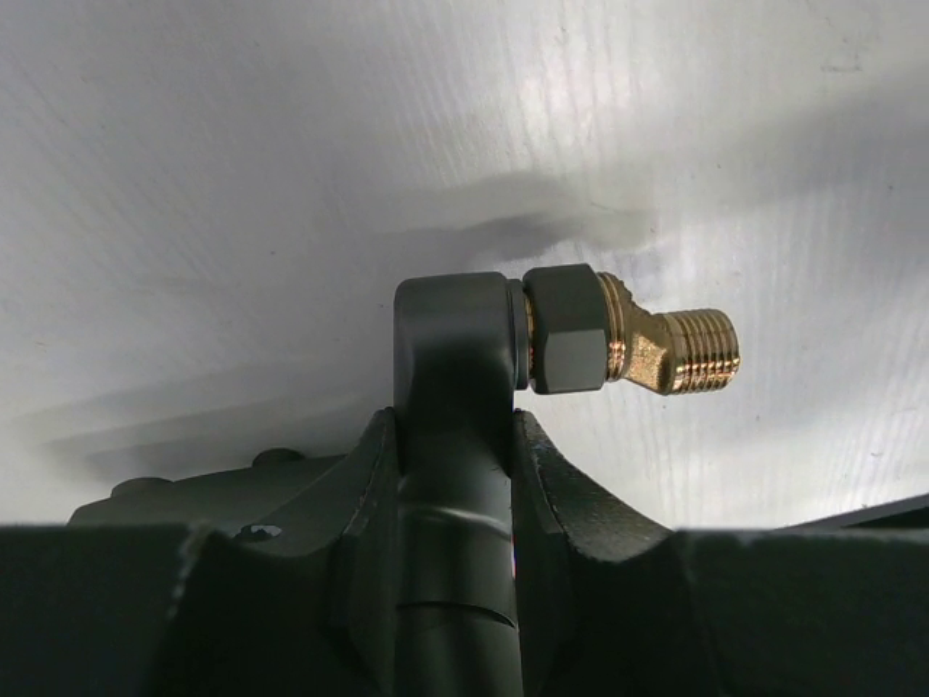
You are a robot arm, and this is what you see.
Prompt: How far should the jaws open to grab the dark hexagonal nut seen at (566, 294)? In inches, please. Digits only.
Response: 0.6

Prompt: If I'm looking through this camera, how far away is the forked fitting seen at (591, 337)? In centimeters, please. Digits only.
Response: 11.6

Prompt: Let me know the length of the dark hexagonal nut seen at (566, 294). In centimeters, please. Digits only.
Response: 2.7

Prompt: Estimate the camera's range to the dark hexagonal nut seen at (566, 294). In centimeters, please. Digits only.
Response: 11.9

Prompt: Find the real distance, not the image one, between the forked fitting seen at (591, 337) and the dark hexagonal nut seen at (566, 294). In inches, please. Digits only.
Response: 0.4

